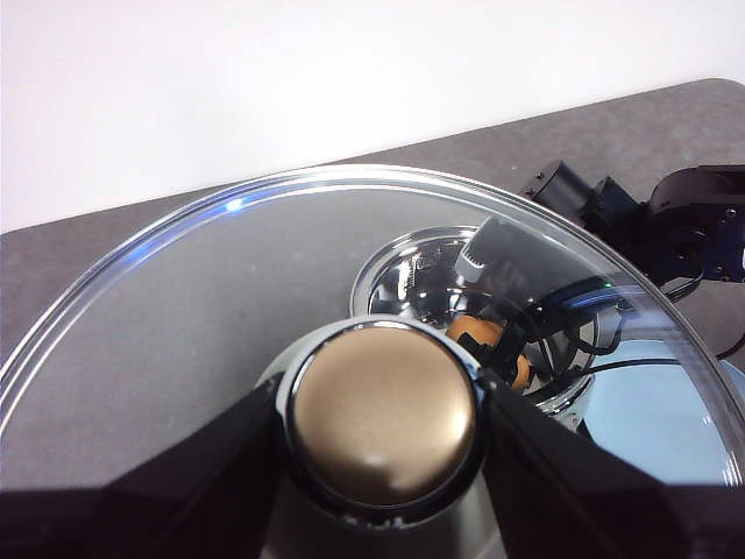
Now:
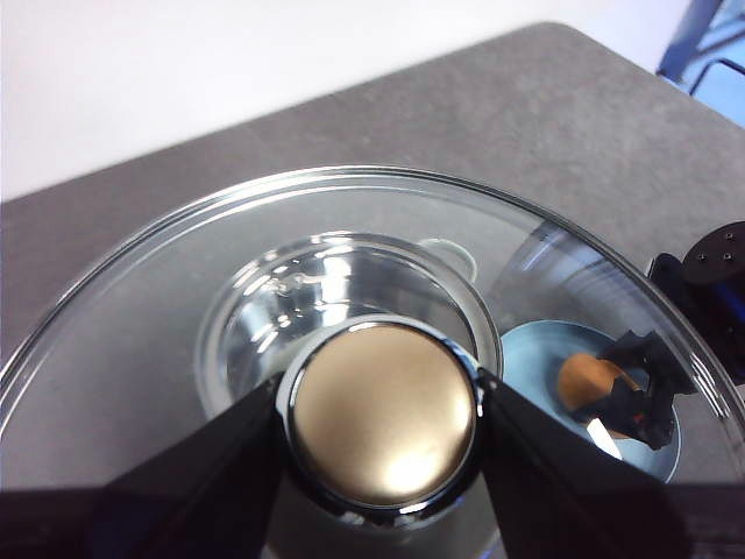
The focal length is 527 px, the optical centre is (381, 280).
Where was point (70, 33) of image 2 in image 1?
[296, 60]
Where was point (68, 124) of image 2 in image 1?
[281, 130]
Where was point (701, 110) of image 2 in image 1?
out of view
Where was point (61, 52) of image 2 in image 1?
[287, 75]
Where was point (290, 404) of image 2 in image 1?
moved
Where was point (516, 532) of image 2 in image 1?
on the gripper
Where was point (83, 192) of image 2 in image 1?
hidden
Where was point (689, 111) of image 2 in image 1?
out of view
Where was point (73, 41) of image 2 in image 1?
[298, 67]
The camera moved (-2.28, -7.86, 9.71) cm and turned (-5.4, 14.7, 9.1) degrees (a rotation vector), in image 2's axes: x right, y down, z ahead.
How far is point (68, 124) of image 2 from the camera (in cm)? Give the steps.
In image 1: (281, 130)
Lens distortion: small
Corrected for the turn = (281, 130) rotated by (5.4, -14.7, -9.1) degrees = (94, 89)
Disparity in y = 89 − 124 = -35 px
Pixels from centre = 89 − 280 = -191 px
Depth = (focal length × move down − pixels from centre × move ahead) ÷ disparity = (527 × (-7.86) − (-191) × 9.71) ÷ (-35) = (-4142.22 − (-1854.61)) ÷ (-35) = -2287.61 ÷ (-35) = 65.4 cm
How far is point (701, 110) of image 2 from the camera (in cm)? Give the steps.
In image 1: out of view, so can't triangulate
Depth by eye ≈ 91.3 cm
